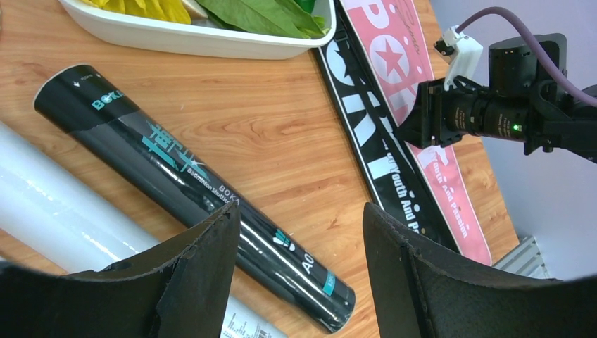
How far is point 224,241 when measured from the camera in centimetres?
11.7

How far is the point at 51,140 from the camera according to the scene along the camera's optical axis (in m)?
0.306

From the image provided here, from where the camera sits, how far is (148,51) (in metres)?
0.380

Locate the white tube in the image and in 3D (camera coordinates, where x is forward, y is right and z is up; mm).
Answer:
[49,211], at (248, -210, -33)

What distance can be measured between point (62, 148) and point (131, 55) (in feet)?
0.447

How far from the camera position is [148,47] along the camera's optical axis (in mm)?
365

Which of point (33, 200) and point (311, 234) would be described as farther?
point (311, 234)

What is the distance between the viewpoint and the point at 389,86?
550mm

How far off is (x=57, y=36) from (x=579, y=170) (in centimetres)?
94.9

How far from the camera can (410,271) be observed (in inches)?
3.27

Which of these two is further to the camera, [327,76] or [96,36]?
[327,76]

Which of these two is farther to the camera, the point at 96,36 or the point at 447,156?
the point at 447,156

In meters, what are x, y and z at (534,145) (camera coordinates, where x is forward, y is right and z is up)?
(0.354, 0.271, 0.031)

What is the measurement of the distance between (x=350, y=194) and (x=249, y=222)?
0.211m

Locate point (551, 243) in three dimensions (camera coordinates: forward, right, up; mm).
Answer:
(732, 603, -176)

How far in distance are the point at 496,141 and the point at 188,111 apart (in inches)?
29.77

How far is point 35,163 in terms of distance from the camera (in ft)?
0.834

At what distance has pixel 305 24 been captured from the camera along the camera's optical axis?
423mm
